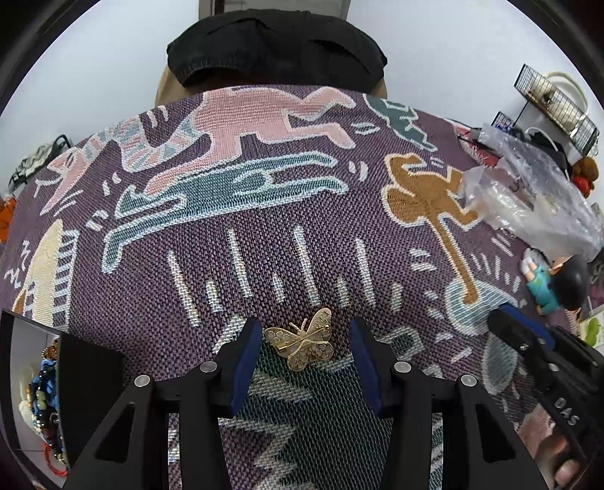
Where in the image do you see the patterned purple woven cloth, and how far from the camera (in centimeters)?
[264,234], 16.5 centimeters

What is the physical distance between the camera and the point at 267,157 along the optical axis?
20.8 cm

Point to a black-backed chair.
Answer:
(276, 49)

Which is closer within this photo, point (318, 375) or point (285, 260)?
point (318, 375)

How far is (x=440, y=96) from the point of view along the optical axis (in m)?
0.631

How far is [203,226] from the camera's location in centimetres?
16.2

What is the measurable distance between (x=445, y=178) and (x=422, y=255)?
140mm

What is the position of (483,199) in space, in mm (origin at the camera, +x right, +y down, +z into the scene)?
(189, -66, 185)

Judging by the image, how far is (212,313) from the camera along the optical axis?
0.133m

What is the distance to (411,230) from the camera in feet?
0.611

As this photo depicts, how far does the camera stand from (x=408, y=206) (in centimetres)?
20.0

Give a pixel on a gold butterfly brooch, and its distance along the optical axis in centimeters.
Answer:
(300, 339), 12.8 centimeters

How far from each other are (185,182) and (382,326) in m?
0.200

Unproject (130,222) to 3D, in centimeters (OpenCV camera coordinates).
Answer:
(-14.7, -3.3, 15.5)

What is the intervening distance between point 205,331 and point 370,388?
0.100 metres

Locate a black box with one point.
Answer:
[87,362]

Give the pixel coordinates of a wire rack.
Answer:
[555, 102]

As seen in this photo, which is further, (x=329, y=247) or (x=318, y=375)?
(x=329, y=247)

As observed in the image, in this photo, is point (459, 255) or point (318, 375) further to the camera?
point (459, 255)

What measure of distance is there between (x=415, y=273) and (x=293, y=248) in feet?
0.310

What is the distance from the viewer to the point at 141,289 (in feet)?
0.433

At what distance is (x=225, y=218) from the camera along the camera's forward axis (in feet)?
0.553
